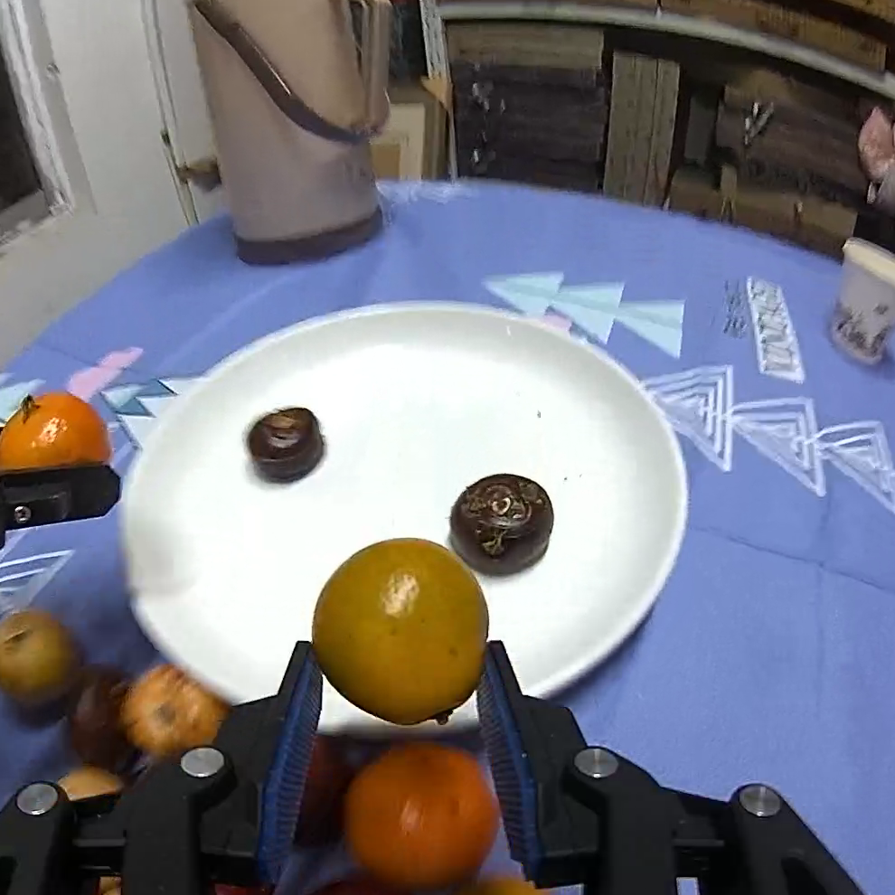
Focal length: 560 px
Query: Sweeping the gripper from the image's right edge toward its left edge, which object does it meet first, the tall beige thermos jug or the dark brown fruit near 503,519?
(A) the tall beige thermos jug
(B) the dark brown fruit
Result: B
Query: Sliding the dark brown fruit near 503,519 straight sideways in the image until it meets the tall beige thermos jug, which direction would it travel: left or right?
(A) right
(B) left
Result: B
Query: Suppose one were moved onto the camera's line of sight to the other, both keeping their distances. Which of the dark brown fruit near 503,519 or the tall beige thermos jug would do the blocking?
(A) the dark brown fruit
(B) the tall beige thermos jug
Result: A
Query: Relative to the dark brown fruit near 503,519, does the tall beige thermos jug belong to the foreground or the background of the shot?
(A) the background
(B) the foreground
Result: A
